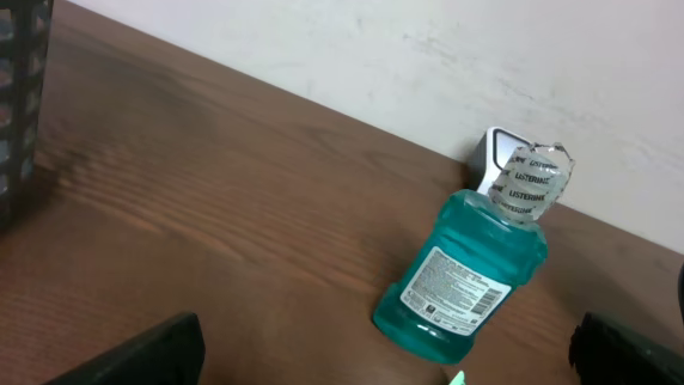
left or right to line up w/ the mouthwash bottle?
Right.

How far ahead of the fingertips is the mouthwash bottle, measured along the gripper's pointing direction?
About 0.132 meters.

